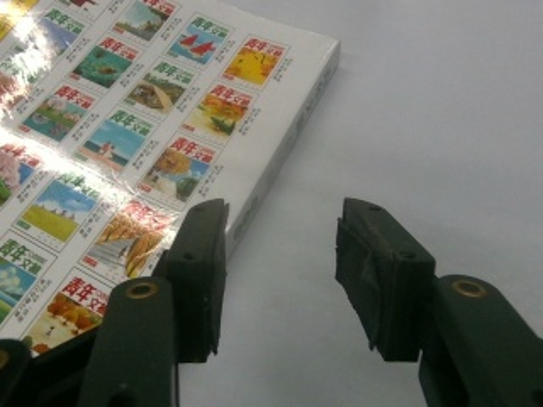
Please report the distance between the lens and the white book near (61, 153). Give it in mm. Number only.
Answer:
173
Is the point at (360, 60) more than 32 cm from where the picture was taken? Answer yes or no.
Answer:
No
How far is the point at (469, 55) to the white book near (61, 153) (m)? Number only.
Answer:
0.216
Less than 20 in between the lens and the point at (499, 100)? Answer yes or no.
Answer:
Yes
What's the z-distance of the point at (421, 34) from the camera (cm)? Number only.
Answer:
21.5
